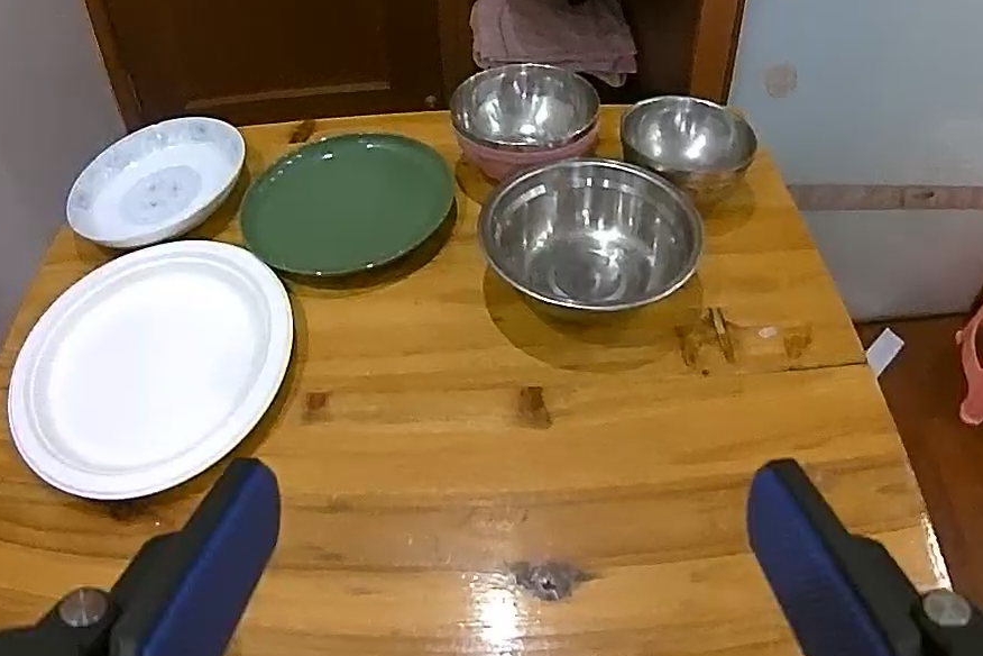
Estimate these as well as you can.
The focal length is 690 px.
[request] What horizontal direction, left or right, takes the green plate at <351, 201> to the big steel bowl at <581, 231> in this picture?
[reply] right
[request] Would the green plate at <351, 201> turn out narrow enough for fingers spreading to 9 centimeters?
[reply] no
